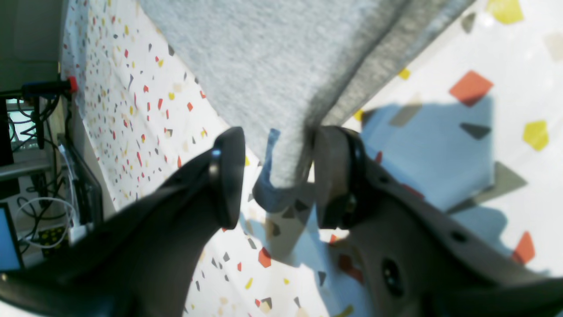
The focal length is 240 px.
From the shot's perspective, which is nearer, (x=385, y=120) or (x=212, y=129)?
(x=385, y=120)

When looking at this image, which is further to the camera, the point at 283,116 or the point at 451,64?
the point at 283,116

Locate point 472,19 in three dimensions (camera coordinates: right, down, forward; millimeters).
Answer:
(59, -45, 75)

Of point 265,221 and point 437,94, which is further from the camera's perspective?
point 265,221

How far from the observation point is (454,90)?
0.080m

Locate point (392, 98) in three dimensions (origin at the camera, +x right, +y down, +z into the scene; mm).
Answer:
(42, -25, 93)

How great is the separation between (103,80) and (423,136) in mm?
367

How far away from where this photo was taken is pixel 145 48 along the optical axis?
22.0cm

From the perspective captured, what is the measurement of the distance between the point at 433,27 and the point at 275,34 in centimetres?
7.5

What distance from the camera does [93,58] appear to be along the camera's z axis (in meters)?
0.315

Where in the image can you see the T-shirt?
(286, 163)

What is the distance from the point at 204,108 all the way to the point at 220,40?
0.049 metres

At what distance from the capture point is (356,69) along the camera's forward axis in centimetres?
9.8

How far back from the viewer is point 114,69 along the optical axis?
0.895 feet

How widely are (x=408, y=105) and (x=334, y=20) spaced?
49mm

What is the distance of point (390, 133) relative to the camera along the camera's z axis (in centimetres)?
9.5

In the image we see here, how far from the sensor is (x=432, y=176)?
0.286 ft

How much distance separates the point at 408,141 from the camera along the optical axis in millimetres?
91
